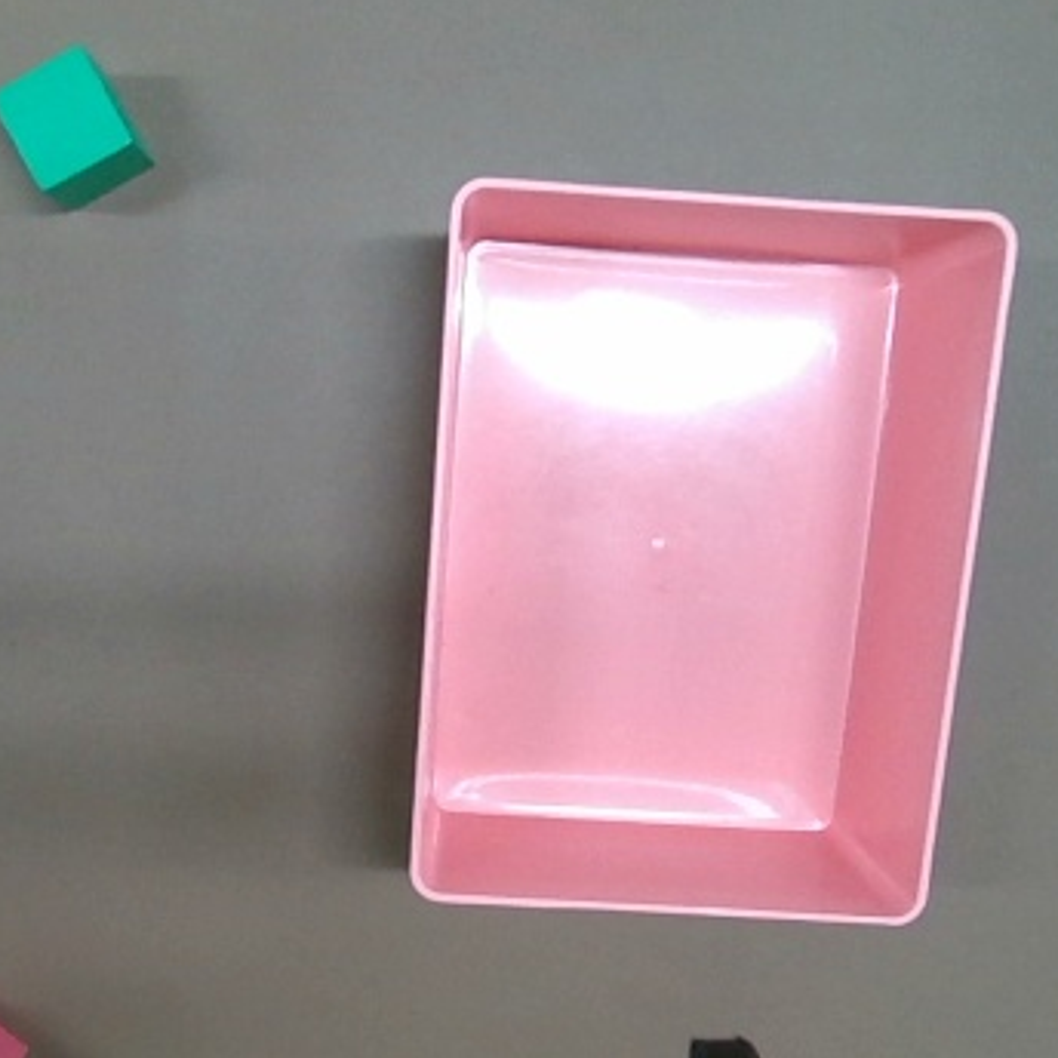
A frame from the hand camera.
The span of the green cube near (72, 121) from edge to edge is 5.2 cm.
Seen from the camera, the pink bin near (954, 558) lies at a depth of 54.1 cm.
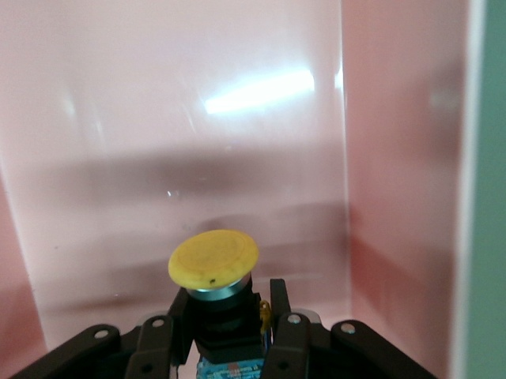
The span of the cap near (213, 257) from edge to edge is 4.1 cm.
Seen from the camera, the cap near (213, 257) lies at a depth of 13.6 cm.
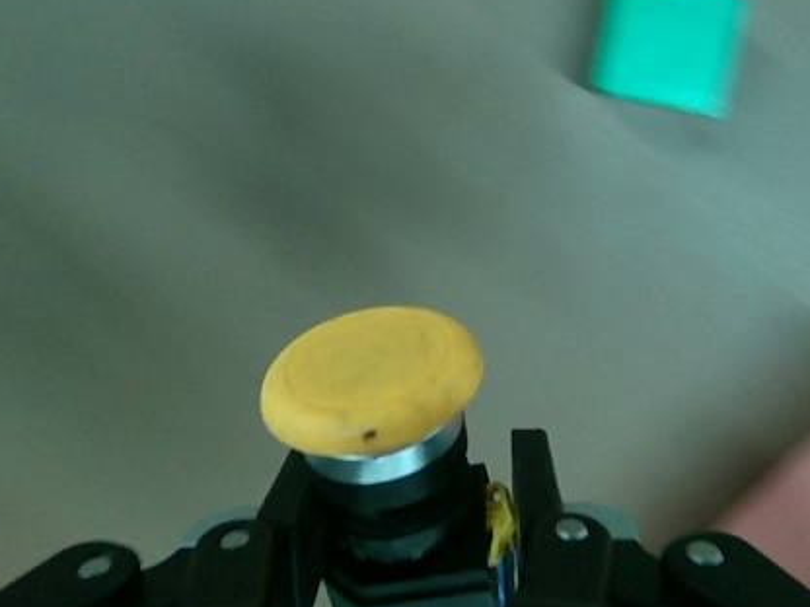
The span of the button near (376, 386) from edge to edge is 4.0 cm.
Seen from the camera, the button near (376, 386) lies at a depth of 13.2 cm.
